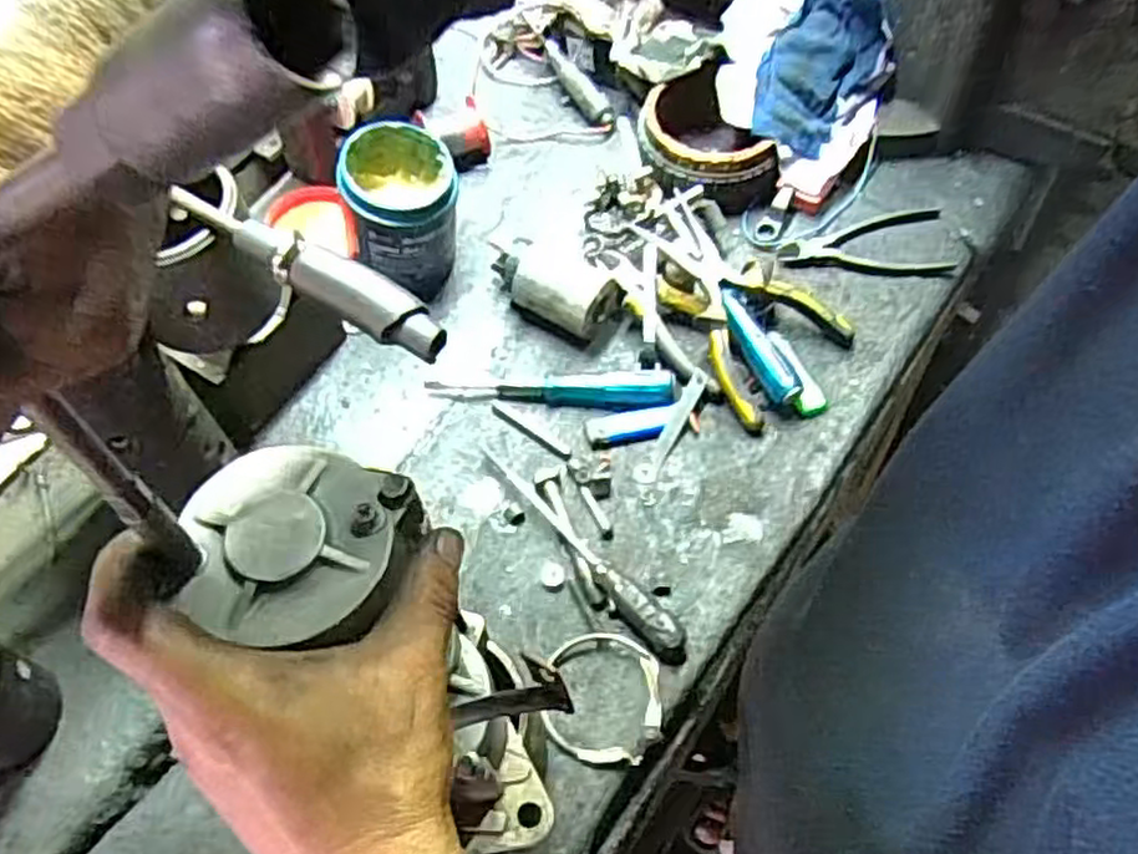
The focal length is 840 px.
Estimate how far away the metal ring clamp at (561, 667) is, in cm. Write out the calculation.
Opposite edges: (600, 630), (600, 770)
True size across the line of sight ≈ 9.8 cm
Size in the image = 770 - 630 = 140 px
Distance from the camera = focal length · true size / size in the image = 840 · 9.8 / 140 = 58.8 cm
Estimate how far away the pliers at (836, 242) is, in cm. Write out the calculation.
Opposite edges: (777, 261), (955, 262)
True size across the line of sight ≈ 16.3 cm
Size in the image = √((955 - 777)² + (262 - 261)²) = 178 px
Distance from the camera = focal length · true size / size in the image = 840 · 16.3 / 178 = 76.9 cm
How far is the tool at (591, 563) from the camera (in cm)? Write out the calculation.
Opposite edges: (483, 461), (685, 657)
True size across the line of sight ≈ 21.4 cm
Size in the image = √((685 - 483)² + (657 - 461)²) = 281 px
Distance from the camera = focal length · true size / size in the image = 840 · 21.4 / 281 = 64.0 cm
